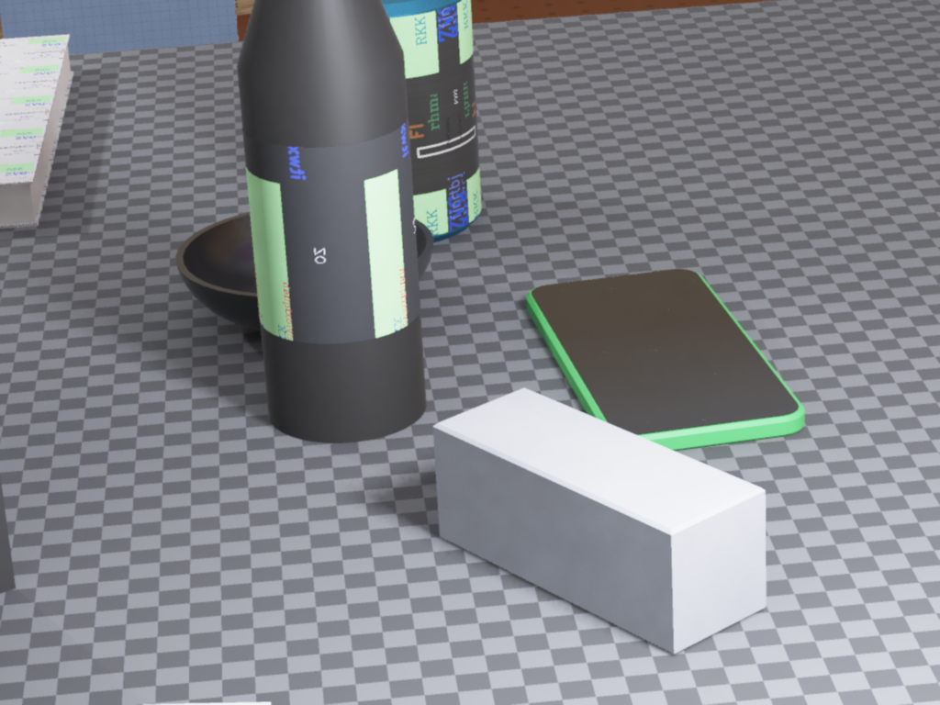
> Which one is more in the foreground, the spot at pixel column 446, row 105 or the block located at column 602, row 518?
block located at column 602, row 518
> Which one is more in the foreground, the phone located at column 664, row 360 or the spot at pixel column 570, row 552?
spot at pixel column 570, row 552
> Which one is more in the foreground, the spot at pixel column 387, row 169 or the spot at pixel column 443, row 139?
spot at pixel column 387, row 169
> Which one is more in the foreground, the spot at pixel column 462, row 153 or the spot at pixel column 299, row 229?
spot at pixel column 299, row 229
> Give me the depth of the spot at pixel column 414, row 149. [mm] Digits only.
1110
